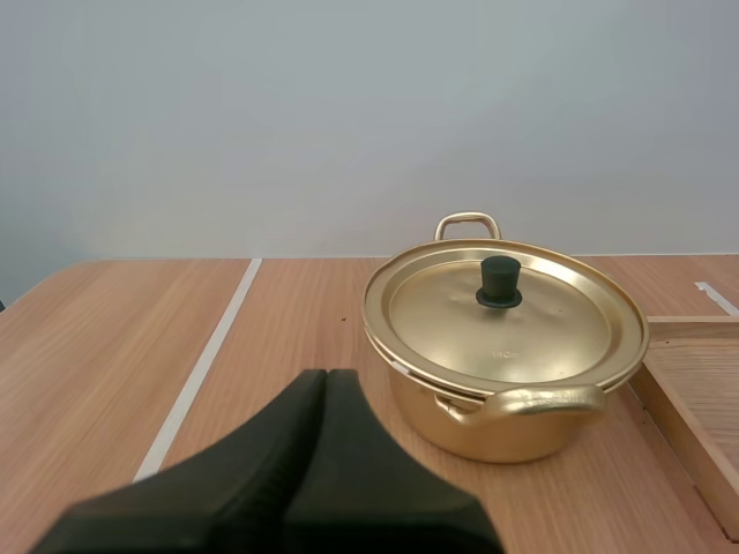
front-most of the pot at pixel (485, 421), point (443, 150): pot at pixel (485, 421)
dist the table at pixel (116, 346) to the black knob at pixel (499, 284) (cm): 30.8
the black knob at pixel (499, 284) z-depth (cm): 26.6
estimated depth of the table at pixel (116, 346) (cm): 36.6
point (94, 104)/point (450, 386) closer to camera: point (450, 386)
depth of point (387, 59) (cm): 38.7
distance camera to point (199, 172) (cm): 45.0
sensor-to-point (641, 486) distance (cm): 24.8
